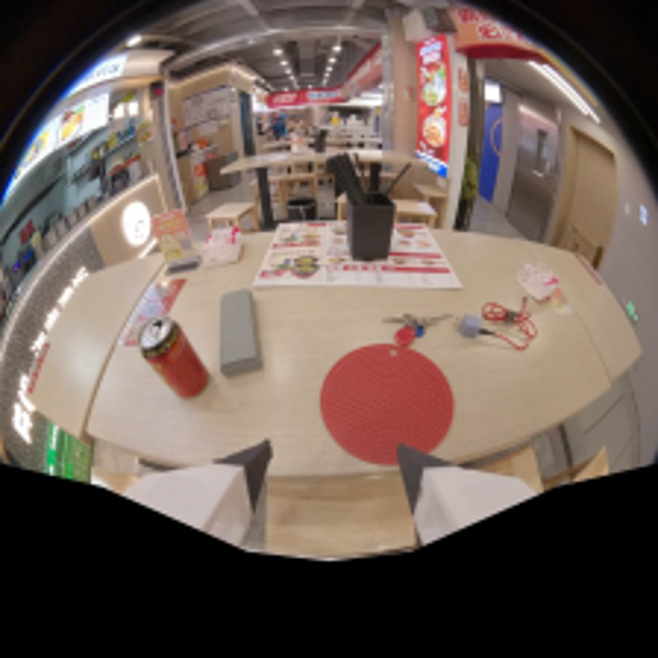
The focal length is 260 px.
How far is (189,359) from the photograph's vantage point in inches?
11.77

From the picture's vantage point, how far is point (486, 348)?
1.215ft

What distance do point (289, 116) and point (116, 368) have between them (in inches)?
236.41

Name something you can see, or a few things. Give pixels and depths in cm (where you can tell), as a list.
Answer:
- grey case (239,330): 38.0 cm
- red drink can (174,356): 27.4 cm
- black utensil holder (371,221): 46.8 cm
- round red silicone mat (386,400): 31.8 cm
- red cable (509,315)
- light wooden table (295,418): 30.8 cm

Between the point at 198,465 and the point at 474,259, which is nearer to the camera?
the point at 198,465

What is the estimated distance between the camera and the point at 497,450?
0.262 metres

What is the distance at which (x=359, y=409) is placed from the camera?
31.2 cm

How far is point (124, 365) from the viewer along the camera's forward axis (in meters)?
0.362

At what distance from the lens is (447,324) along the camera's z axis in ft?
1.341

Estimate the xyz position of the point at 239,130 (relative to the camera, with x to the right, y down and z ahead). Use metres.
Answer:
(-1.718, -3.839, 3.529)

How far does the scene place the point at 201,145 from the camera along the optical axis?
321.0 cm

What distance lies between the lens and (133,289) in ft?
1.724

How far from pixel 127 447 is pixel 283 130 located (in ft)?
19.991

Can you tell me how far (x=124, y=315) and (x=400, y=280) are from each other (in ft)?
2.046

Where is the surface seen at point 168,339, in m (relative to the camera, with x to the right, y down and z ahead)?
(-0.191, 0.010, 0.264)

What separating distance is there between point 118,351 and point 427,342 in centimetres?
58.0

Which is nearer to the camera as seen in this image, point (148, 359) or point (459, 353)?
point (148, 359)

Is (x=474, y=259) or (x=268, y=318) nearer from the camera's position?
(x=268, y=318)
